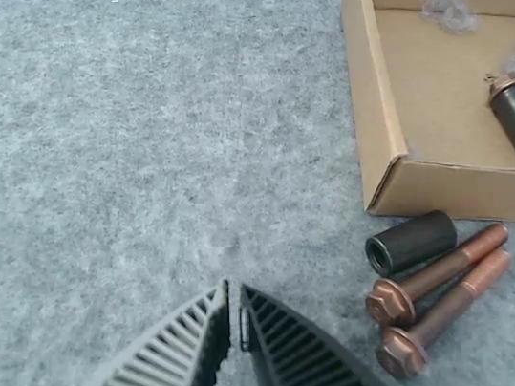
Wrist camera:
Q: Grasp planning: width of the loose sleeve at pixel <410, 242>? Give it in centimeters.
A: ~1.8cm.
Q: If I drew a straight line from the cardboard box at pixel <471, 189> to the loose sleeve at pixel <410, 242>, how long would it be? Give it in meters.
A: ~0.035m.
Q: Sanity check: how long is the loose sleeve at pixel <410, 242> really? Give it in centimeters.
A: ~3.8cm.
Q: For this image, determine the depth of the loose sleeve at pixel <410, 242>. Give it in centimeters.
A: ~17.3cm.
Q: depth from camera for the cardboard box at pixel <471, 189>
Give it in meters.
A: ~0.179m.
